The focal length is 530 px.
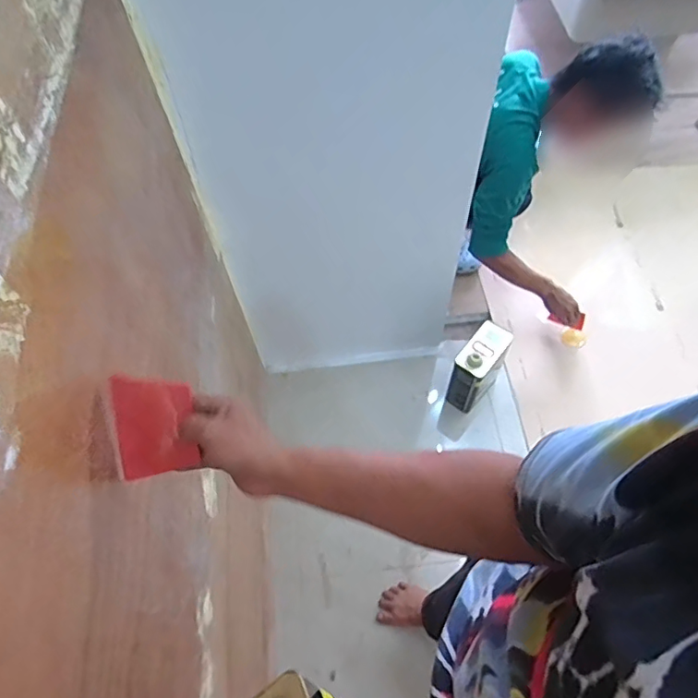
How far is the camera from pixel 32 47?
0.462 meters

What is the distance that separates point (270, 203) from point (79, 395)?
1007 millimetres

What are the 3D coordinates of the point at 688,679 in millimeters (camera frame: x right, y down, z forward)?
(121, 118, 189)

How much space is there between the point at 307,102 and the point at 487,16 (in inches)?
18.84

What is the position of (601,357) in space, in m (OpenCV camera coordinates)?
(0.825, 0.029, 1.731)

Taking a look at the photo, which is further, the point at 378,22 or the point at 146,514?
the point at 378,22

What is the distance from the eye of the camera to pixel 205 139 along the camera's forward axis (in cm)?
128.7

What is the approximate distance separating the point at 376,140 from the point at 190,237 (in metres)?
0.519

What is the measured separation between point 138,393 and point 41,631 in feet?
0.694

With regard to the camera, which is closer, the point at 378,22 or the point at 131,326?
the point at 131,326

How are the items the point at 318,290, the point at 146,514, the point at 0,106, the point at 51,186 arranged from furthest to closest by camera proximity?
1. the point at 318,290
2. the point at 146,514
3. the point at 51,186
4. the point at 0,106

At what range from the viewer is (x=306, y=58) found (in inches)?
45.05

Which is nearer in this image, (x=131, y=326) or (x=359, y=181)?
(x=131, y=326)

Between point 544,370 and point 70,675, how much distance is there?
5.234 ft

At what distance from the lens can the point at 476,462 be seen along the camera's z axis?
43.1 cm

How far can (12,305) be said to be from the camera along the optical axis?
0.391 m

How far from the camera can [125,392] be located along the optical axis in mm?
518

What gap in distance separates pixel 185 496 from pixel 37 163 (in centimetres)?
47.7

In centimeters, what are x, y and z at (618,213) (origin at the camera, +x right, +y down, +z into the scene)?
(89.4, -44.9, 175.9)

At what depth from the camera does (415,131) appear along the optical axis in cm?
112.8

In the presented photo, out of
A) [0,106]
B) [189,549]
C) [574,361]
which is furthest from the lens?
[574,361]

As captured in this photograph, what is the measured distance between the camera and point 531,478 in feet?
1.257

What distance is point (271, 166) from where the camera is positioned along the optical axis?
1323 millimetres
